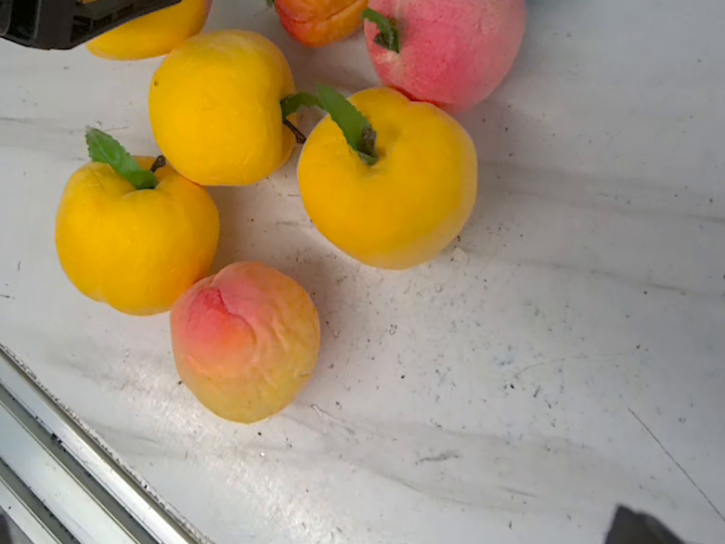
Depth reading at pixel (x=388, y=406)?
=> 315 mm.
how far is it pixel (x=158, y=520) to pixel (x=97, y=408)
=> 66 mm.
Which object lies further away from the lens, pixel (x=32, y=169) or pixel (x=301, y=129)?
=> Pixel (x=32, y=169).
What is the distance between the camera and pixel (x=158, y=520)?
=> 330 mm.
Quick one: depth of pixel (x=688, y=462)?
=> 288 mm.
